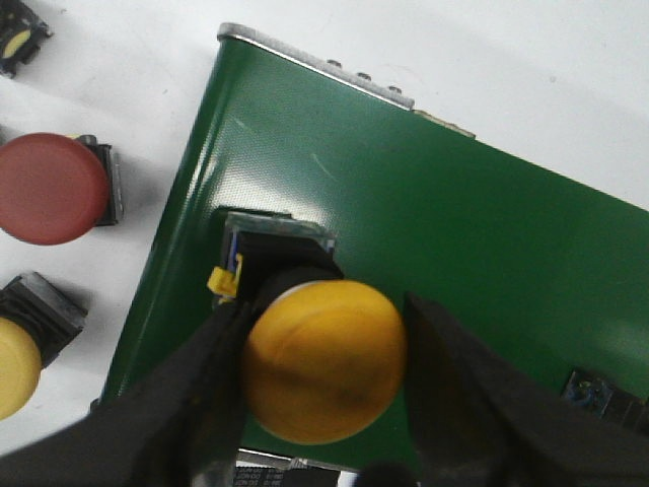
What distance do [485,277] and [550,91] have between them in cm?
14.6

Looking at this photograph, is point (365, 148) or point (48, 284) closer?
point (365, 148)

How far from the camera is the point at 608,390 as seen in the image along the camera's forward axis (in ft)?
0.79

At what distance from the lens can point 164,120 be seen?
24.7 centimetres

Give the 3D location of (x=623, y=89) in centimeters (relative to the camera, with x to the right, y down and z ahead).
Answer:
(18.8, -8.3, 31.7)

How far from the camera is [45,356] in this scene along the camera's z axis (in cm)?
20.3

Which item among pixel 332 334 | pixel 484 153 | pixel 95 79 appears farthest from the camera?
pixel 95 79

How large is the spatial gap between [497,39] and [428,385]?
0.25 metres

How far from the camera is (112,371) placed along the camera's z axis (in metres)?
0.19

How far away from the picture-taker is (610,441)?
65mm

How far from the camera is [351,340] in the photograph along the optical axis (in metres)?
0.11

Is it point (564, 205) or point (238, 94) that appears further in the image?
point (564, 205)

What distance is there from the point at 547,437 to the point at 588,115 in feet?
0.97

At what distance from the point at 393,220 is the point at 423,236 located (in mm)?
15

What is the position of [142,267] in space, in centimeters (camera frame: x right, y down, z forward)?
(-9.1, 2.3, 24.9)

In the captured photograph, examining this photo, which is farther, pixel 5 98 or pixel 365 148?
pixel 5 98

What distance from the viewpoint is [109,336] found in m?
0.25

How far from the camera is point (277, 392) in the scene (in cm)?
10.8

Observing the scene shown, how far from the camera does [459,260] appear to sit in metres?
0.22

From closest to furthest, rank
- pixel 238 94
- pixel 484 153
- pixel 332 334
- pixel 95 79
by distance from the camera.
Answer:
pixel 332 334 < pixel 238 94 < pixel 484 153 < pixel 95 79

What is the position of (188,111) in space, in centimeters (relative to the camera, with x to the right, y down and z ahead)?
(-6.9, -5.5, 25.0)

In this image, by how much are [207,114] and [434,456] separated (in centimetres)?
14.2

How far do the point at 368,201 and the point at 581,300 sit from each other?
117 mm
